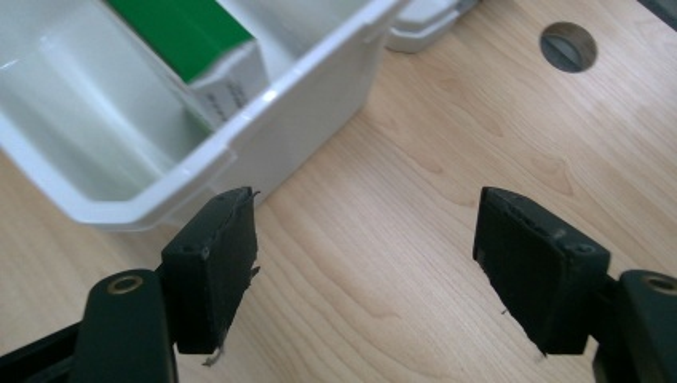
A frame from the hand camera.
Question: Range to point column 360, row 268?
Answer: approx. 237 millimeters

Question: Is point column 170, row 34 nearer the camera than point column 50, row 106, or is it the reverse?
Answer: point column 170, row 34

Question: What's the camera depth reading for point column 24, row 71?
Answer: approx. 256 millimeters

